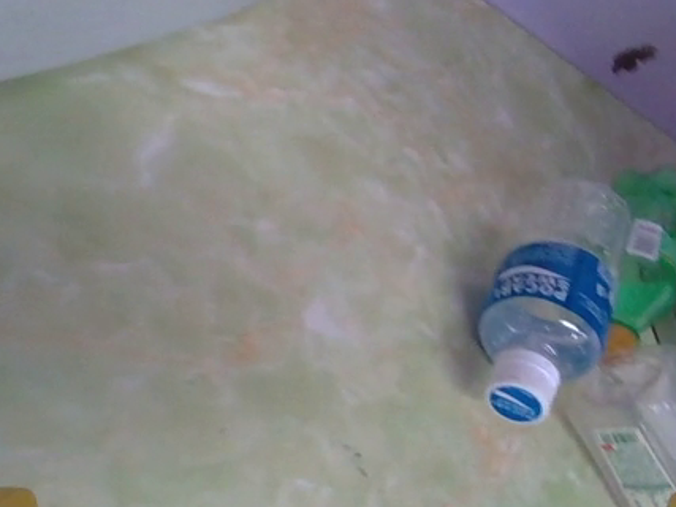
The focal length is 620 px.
### If a grasp were aimed at the exact centre of this view, on which side of the gripper would the white cap at (526, 379) be, left or right?
right

### If the white cap at (526, 379) had been mistakenly moved to exactly where the green bottle at (664, 208) is, which way would it need to go back in the image, left or right?
left

### If the two objects were slid sideways until they lined up along the camera's line of sight, which would be blocked from view, the white cap at (526, 379) or the green bottle at (664, 208)?
the green bottle

### The arm sets a ruler down so it separates the green bottle at (664, 208) from the Pocari bottle at (543, 320). Which side of the ruler is the Pocari bottle at (543, 320) on in the image, left or right?
left

### Gripper's trailing side when heading for the Pocari bottle at (543, 320), camera view: left or right?
left

### If a portrait-mode effect kept the foreground crisp and blurred the background, which of the green bottle at (664, 208) or the white cap at (526, 379) would end up sharper?
the white cap

